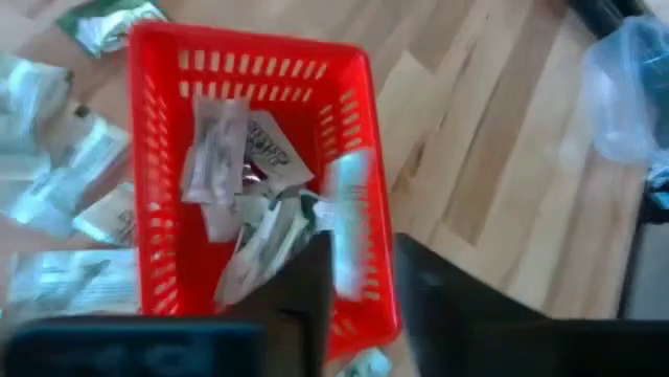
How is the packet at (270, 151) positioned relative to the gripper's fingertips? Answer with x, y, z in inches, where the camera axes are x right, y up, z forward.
[-2.0, 1.7, 3.6]
